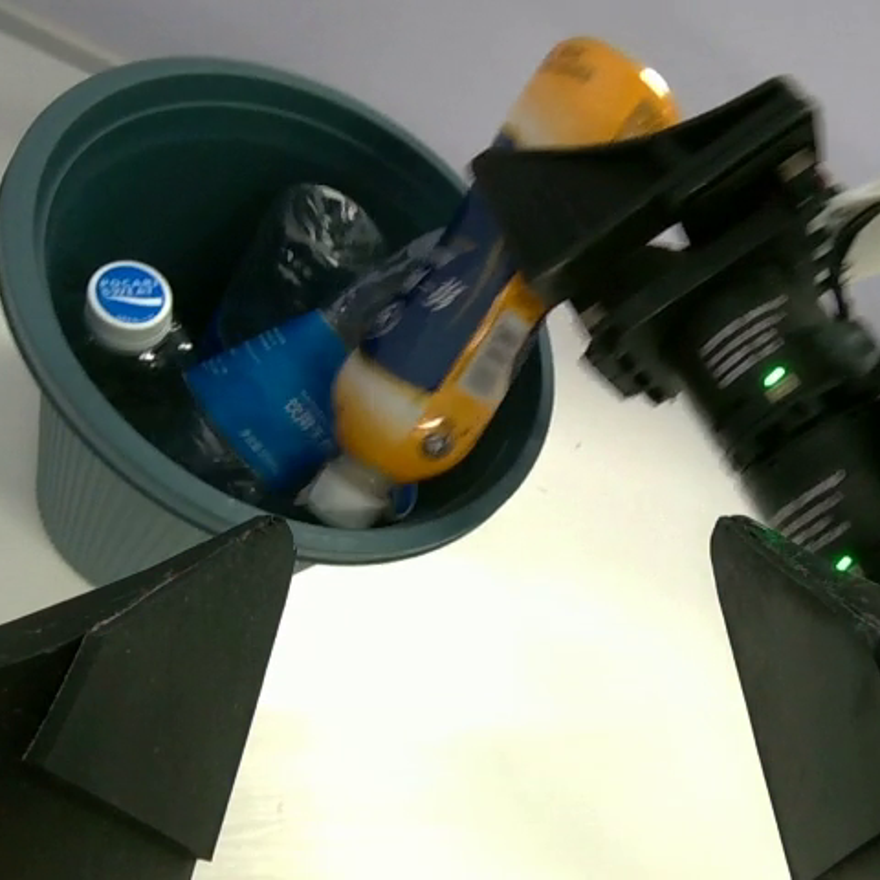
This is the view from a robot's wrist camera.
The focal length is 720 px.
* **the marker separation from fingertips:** Not visible
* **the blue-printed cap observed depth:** 10.1 in
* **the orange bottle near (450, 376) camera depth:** 11.3 in
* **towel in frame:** False
